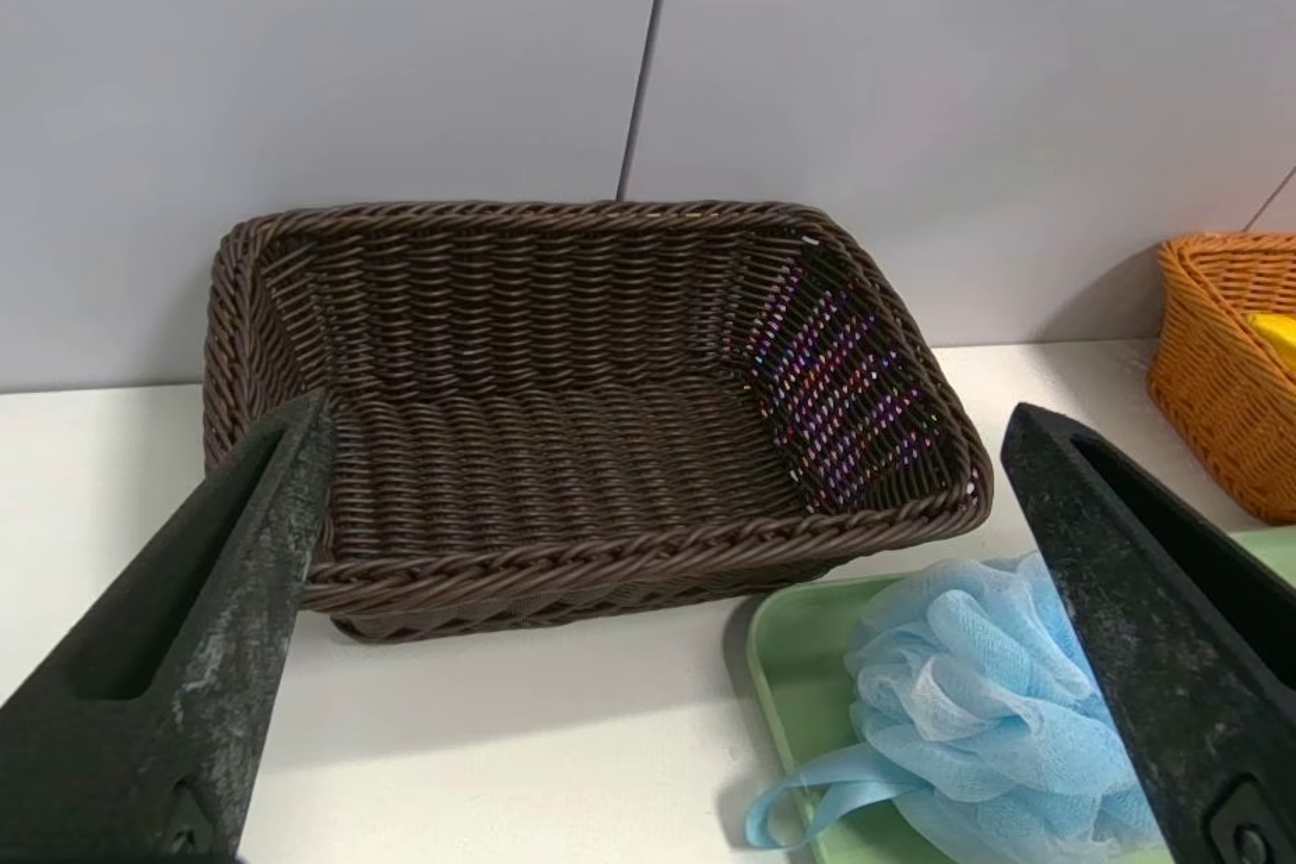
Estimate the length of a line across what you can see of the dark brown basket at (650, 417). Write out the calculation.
True span: about 29.5 cm
Edge pixels: (206, 436), (942, 377)
Apparent span = sqrt((942 - 206)^2 + (436 - 377)^2) = 738 px
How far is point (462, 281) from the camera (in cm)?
42.4
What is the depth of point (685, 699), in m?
0.383
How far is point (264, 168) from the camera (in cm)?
37.9
